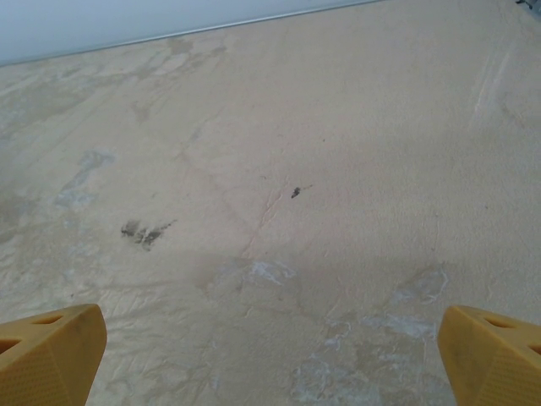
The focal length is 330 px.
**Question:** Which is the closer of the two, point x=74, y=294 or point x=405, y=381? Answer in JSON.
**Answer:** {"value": "point x=405, y=381"}

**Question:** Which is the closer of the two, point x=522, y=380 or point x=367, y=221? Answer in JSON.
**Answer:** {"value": "point x=522, y=380"}

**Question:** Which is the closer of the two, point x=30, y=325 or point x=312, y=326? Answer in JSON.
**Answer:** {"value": "point x=30, y=325"}

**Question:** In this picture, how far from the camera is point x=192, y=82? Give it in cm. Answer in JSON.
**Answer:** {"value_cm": 31.1}

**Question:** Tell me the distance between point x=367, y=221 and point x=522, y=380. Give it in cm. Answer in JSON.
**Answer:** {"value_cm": 12.6}

